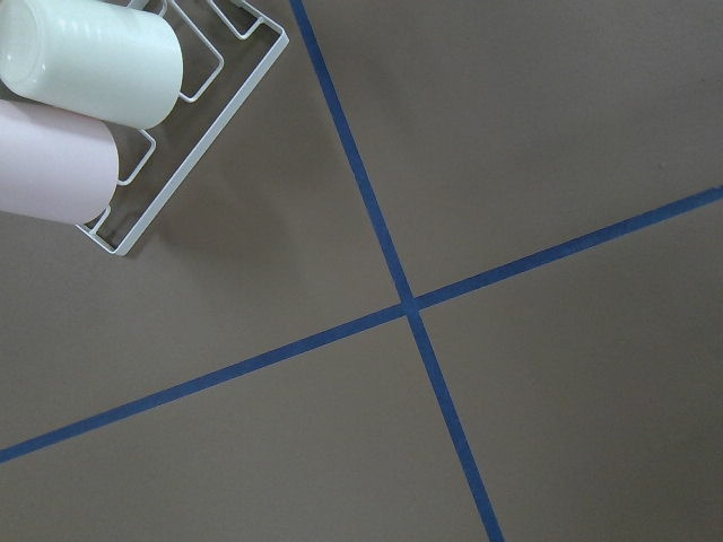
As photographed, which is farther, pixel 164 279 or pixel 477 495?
pixel 164 279

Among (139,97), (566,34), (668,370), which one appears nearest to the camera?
(139,97)

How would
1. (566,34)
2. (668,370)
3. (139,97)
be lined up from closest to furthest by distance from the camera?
1. (139,97)
2. (668,370)
3. (566,34)

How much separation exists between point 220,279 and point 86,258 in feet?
0.386

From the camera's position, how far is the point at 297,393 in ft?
1.305

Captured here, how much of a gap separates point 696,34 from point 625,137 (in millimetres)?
94

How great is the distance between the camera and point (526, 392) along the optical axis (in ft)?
1.235

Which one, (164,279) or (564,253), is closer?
(564,253)

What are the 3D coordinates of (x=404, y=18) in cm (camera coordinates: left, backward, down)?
(-3.4, -41.6, -20.2)

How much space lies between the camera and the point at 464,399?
1.252 ft

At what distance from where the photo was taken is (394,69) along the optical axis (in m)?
0.412

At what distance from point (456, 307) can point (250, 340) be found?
16.0 centimetres

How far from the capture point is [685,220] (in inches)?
14.69

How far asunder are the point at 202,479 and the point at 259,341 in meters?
0.113

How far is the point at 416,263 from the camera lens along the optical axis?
1.297ft

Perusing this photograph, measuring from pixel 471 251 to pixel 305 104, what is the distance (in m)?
0.175

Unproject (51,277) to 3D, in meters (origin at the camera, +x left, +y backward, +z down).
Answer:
(0.257, -0.434, 0.003)

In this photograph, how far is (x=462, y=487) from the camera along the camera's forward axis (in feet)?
1.234

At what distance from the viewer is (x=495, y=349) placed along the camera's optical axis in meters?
0.382

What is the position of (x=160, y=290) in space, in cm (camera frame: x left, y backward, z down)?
(16.1, -42.0, 1.3)

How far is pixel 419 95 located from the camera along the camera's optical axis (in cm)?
40.8

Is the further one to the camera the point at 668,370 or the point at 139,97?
the point at 668,370

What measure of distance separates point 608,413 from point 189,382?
31.0 centimetres
